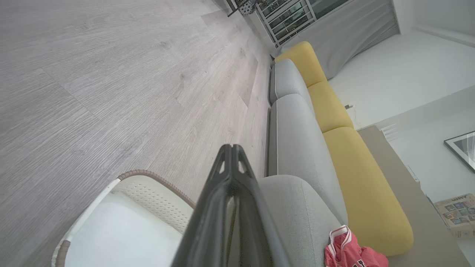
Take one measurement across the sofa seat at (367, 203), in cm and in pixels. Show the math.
Actual span ≈ 112.3 cm
Opposite edges: (329, 131), (395, 255)
Apparent span = √((395 - 329)² + (255 - 131)²) = 140 px
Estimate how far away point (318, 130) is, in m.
1.63
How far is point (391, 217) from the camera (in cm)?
107.8
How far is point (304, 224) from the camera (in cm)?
53.7
